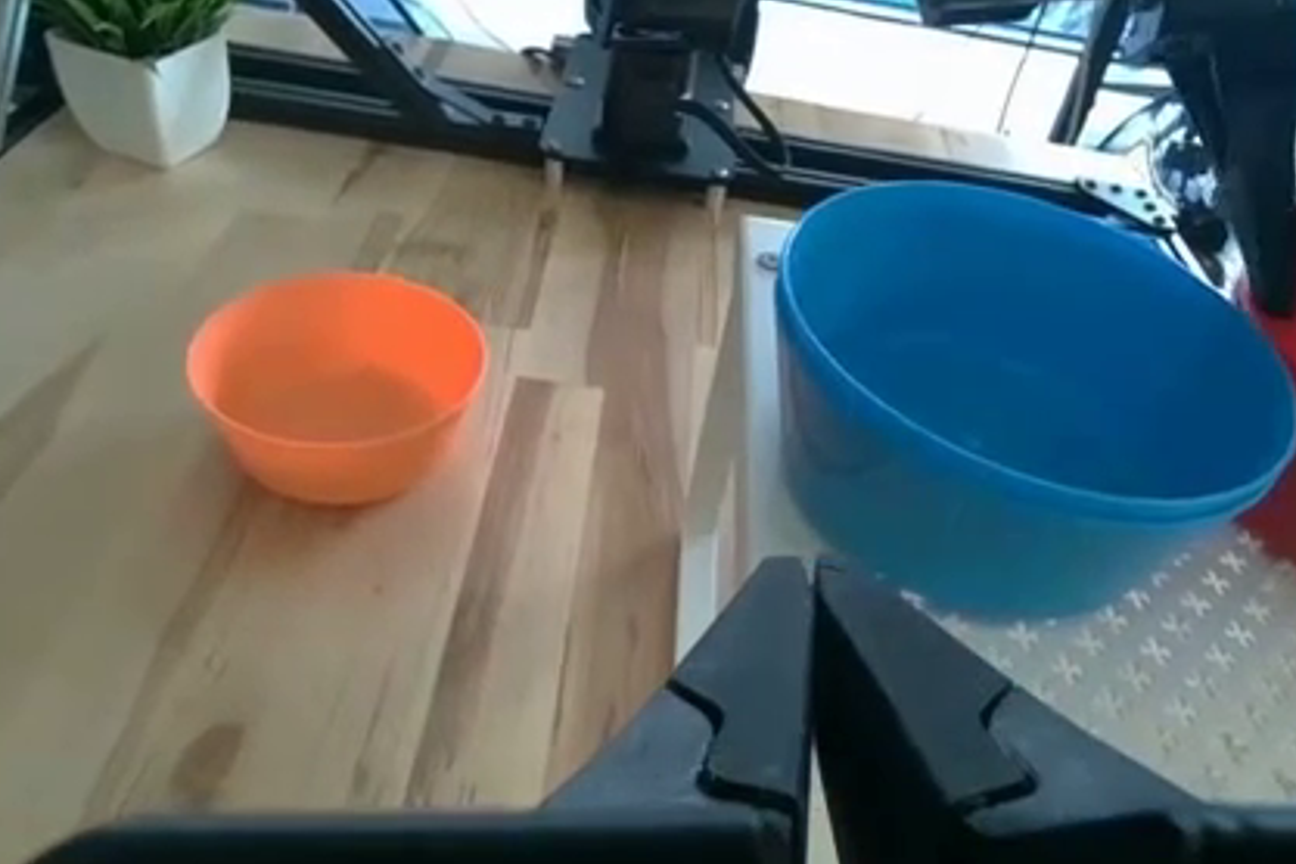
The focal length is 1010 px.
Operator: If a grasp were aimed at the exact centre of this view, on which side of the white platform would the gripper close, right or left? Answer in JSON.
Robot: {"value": "left"}
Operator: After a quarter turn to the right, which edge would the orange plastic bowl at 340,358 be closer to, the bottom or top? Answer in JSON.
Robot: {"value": "top"}
